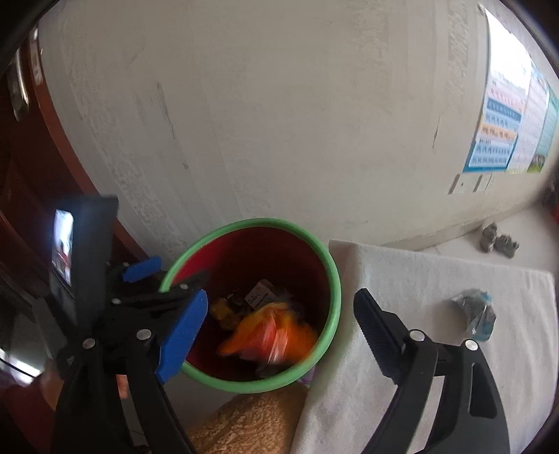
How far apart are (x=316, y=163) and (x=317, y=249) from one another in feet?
0.816

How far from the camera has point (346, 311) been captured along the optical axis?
0.783 ft

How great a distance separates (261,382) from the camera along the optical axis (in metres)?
0.181

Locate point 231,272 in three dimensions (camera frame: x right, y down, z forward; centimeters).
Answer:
(-9.0, 7.0, 39.4)

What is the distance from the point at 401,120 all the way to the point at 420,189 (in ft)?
0.834

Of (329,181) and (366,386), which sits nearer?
(366,386)

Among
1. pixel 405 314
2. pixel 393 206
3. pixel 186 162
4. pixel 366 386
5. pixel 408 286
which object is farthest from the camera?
pixel 393 206

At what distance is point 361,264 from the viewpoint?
278mm

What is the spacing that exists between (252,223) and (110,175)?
0.366 meters

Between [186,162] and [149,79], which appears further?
[186,162]

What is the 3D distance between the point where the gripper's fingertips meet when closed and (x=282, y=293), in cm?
27.1

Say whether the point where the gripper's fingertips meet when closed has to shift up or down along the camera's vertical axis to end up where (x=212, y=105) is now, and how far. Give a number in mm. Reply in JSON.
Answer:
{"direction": "up", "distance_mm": 263}

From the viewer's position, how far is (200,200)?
1.536ft

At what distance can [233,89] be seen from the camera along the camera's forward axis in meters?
0.298

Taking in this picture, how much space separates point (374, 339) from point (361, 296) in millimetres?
26

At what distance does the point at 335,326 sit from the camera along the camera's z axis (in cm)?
21.2

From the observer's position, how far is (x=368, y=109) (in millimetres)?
350

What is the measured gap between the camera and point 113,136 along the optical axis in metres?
0.299

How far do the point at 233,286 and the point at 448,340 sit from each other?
383mm

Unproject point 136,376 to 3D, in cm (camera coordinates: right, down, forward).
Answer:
(-4.6, 4.6, 4.6)

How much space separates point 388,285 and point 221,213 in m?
0.402

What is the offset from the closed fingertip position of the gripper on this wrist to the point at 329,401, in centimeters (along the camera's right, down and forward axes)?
(5.2, 14.1, 4.5)

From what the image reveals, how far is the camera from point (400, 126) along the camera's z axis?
14.97 inches

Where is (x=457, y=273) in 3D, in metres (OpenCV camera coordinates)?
(0.272, 0.059, 0.241)

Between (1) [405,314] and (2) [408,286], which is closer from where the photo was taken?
(1) [405,314]

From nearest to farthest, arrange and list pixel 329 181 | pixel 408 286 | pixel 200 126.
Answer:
pixel 408 286
pixel 200 126
pixel 329 181

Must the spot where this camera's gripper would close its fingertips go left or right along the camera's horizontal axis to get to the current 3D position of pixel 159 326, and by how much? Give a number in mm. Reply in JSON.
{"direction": "left", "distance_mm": 51}
